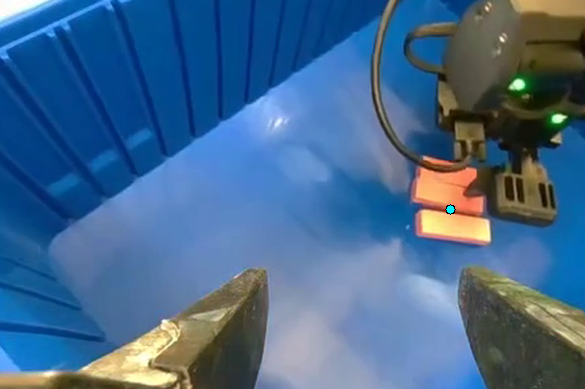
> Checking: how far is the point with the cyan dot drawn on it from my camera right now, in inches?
13.5
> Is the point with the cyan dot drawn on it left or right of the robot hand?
right
